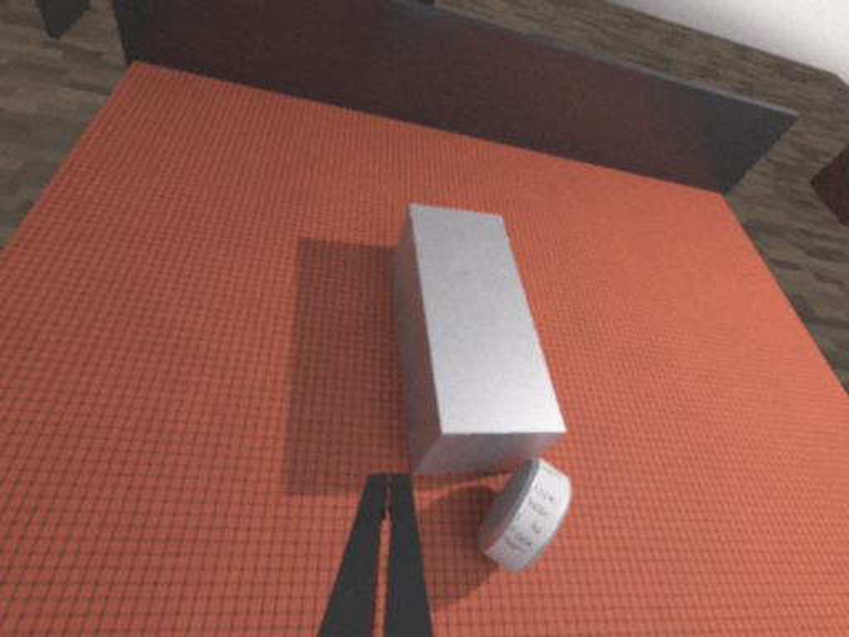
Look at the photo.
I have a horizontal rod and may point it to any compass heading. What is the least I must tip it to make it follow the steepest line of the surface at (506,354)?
0°
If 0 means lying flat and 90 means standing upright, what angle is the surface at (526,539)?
47°
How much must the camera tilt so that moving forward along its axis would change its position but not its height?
50°
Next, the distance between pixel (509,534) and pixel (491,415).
8.4cm
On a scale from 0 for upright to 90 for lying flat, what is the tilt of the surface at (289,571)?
90°
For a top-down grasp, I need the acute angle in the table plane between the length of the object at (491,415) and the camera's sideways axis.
83°
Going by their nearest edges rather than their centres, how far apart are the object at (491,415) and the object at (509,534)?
0.5cm
